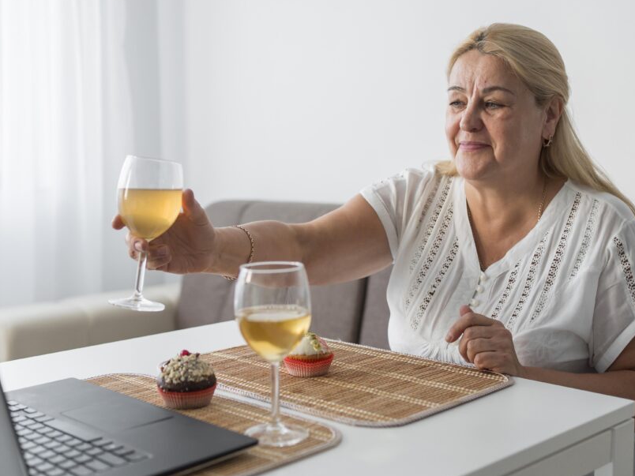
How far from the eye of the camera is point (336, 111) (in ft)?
9.87

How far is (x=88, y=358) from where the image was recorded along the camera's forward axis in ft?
4.58

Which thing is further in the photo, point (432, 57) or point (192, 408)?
point (432, 57)

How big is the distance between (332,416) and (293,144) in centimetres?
219

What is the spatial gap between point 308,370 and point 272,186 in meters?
2.06

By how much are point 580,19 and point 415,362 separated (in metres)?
1.41

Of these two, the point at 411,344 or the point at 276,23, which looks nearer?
the point at 411,344

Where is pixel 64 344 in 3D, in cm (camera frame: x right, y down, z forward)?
(-80, 34, 265)

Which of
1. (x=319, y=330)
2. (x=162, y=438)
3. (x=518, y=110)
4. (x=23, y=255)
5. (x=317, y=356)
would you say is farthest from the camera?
(x=23, y=255)

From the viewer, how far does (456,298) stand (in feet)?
5.67

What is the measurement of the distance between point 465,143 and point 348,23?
133 centimetres

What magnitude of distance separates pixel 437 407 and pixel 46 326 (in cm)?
179

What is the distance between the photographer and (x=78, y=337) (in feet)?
8.82

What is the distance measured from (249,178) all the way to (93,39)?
828mm

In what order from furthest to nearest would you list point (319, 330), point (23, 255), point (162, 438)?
point (23, 255)
point (319, 330)
point (162, 438)

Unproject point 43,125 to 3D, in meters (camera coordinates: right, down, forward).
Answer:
(-1.05, -0.43, 3.17)

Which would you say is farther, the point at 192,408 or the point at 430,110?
the point at 430,110

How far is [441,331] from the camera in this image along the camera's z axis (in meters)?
1.72

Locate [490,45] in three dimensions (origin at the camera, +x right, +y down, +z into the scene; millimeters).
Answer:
(360, -400, 1740)

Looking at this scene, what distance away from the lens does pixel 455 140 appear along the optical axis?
5.89ft

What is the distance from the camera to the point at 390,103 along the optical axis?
2817mm

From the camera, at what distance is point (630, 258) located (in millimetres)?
1622

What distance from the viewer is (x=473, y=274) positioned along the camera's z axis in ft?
5.71
